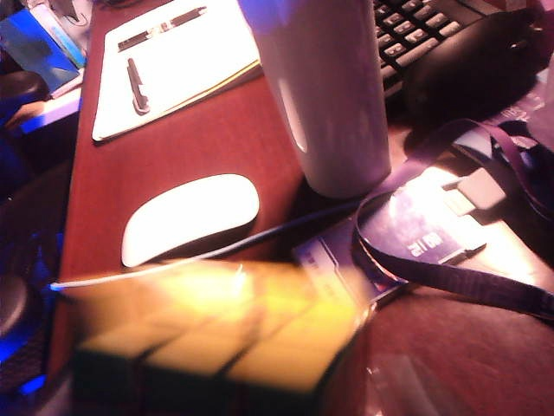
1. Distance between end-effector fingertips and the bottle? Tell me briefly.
Around 15.7 centimetres to the bottle.
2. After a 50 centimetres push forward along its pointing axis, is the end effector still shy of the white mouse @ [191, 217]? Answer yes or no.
No.
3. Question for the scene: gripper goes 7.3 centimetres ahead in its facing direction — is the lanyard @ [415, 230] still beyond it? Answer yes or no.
Yes.
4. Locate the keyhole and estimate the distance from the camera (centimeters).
I can't tell, because I don't see any keyhole.
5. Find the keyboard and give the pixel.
[423, 35]
